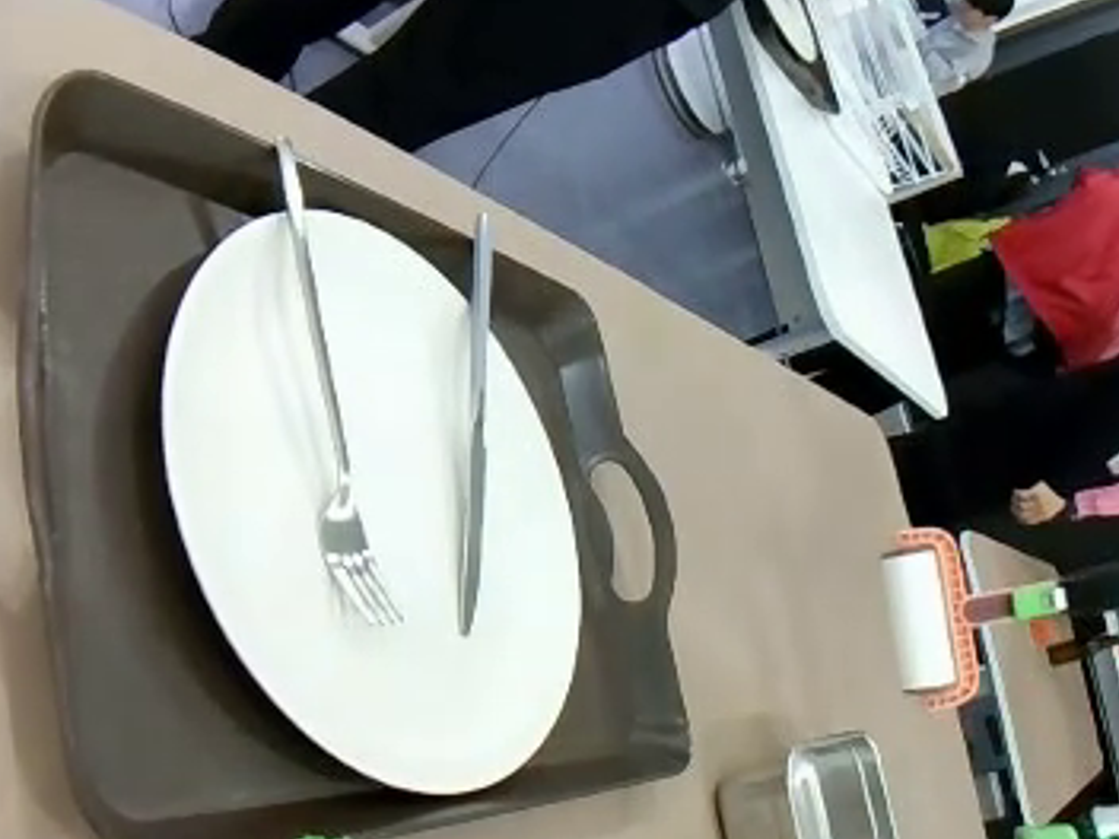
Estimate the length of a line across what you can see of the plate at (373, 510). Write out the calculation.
Physical span ≈ 25.1 cm
Edge pixels: (235, 233), (507, 775)
Span in the image = sqrt((507 - 235)^2 + (775 - 233)^2) = 606 px
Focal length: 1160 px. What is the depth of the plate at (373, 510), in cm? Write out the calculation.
Depth = focal length * physical span / span in the image = 1160 * 25.1 / 606 = 48.0 cm
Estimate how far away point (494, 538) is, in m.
0.541
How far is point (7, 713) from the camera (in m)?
0.309
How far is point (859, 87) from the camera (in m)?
1.913
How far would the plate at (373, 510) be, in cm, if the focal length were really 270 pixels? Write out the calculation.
Depth = focal length * physical span / span in the image = 270 * 25.1 / 606 = 11.2 cm
